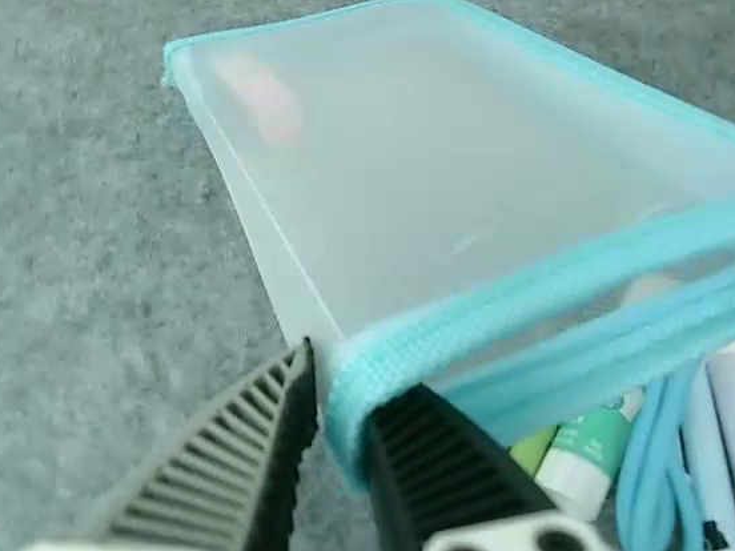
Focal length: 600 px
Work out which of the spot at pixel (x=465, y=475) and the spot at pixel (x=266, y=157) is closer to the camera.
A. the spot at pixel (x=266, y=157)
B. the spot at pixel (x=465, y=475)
B
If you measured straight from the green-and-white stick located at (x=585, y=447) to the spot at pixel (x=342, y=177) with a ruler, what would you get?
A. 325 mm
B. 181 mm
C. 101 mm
C
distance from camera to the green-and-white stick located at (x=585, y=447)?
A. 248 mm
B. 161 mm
B
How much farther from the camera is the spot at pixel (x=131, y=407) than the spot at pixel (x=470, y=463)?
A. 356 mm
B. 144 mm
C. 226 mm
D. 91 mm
D
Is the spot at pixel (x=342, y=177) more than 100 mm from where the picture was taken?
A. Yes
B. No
A
